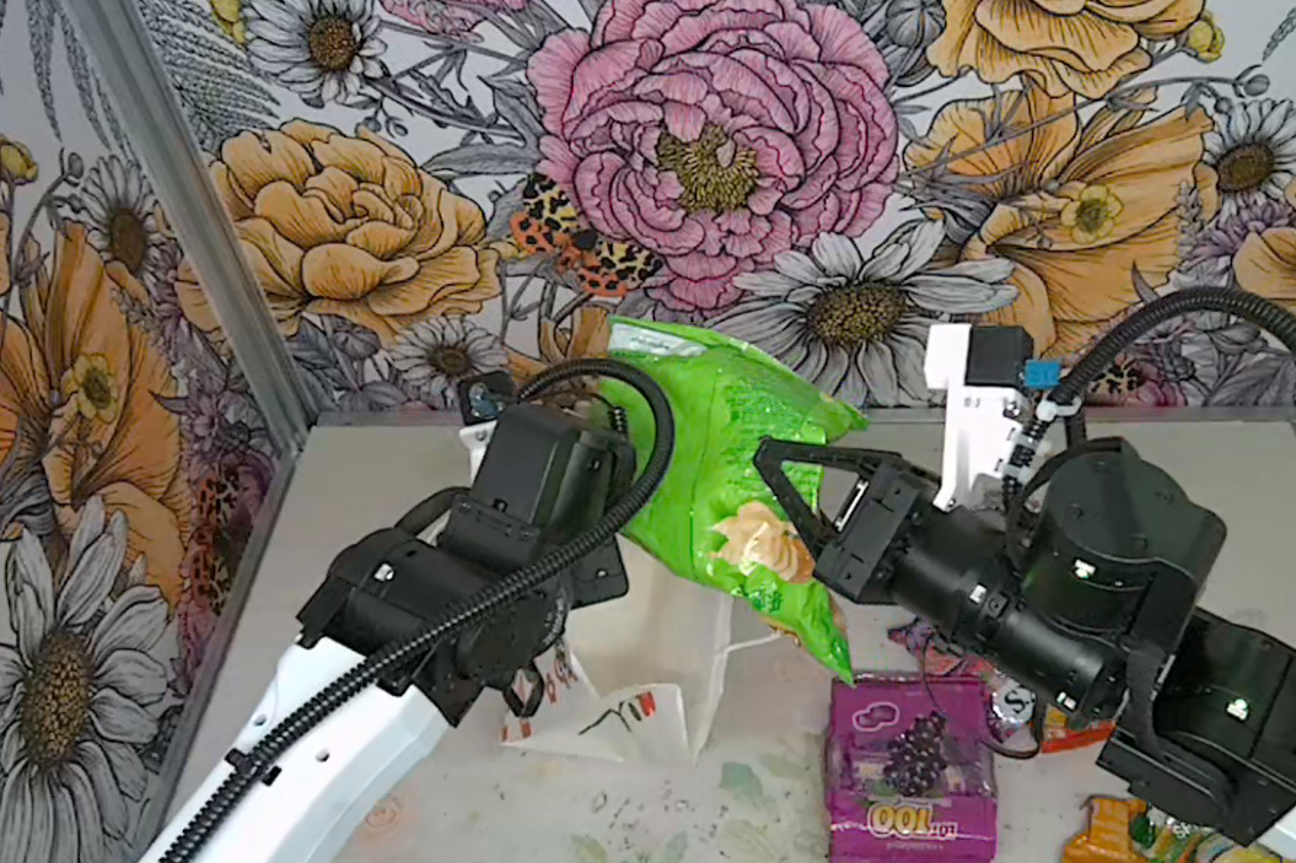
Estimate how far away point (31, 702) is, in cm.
82.7
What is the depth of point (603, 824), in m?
0.93
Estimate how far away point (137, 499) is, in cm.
96.7
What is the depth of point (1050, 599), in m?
0.45
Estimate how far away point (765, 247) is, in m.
1.10
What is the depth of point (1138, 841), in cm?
90.7
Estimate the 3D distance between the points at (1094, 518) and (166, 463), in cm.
90.7
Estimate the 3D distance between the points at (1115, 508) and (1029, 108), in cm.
67.7
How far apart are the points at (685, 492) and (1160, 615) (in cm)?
25.7
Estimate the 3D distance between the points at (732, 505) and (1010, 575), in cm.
15.4
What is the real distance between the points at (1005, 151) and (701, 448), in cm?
58.3
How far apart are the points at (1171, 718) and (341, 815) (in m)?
0.35
